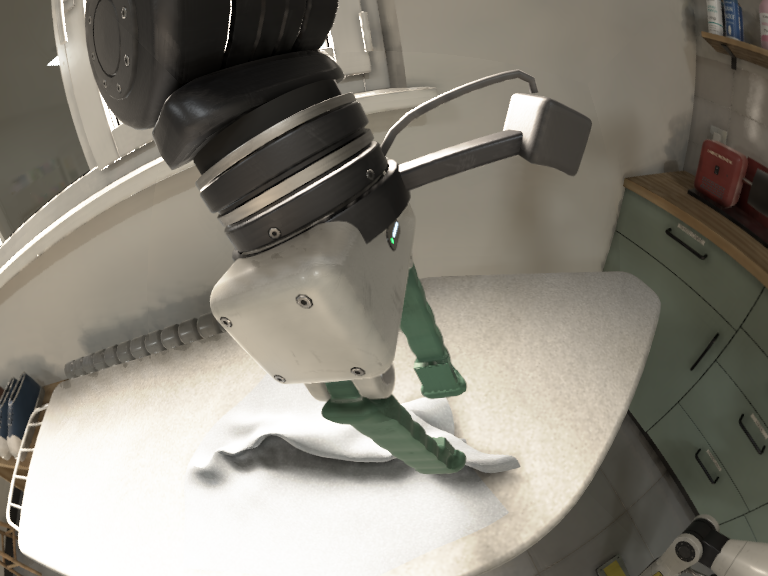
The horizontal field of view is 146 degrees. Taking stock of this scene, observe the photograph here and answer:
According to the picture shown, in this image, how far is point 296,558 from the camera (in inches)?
6.77

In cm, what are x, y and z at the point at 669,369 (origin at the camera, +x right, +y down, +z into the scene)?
(94.3, 26.9, 65.0)

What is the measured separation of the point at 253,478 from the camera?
0.230 meters

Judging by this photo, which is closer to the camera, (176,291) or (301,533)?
(301,533)

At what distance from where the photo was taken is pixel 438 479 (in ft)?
0.721

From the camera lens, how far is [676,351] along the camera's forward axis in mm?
618

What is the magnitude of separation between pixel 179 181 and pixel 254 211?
0.479m

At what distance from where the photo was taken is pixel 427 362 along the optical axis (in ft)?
0.664

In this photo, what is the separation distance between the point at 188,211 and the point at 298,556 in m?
0.523

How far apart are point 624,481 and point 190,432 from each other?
136.3 centimetres

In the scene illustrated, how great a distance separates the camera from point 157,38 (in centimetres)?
3.6

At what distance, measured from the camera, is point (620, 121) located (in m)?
0.564

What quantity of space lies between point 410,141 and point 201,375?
50.0 cm

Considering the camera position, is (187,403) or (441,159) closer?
(441,159)

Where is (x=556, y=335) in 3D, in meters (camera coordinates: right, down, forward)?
(0.206, 0.057, 0.316)

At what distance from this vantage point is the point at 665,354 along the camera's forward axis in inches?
26.22

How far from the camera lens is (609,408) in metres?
0.230

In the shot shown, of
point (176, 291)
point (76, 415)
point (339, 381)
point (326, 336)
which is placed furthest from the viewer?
point (176, 291)

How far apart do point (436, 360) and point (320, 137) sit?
16.6cm

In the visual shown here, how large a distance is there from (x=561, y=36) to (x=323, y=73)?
0.694 m

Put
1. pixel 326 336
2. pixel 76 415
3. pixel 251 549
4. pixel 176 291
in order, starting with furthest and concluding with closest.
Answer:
pixel 176 291 → pixel 76 415 → pixel 251 549 → pixel 326 336

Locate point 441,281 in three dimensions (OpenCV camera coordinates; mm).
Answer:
(82, -9, 422)

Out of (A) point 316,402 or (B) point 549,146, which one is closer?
(B) point 549,146
